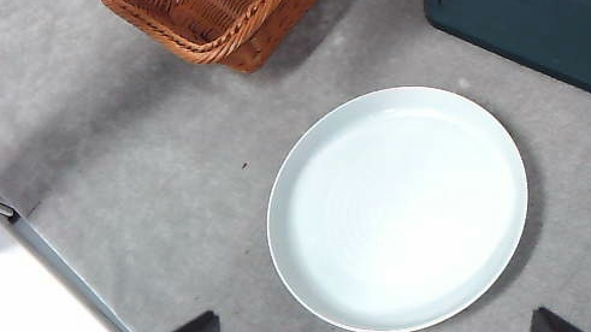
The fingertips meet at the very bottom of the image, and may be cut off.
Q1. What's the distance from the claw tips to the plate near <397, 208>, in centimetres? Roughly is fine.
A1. 26 centimetres

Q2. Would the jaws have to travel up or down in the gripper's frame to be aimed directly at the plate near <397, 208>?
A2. down

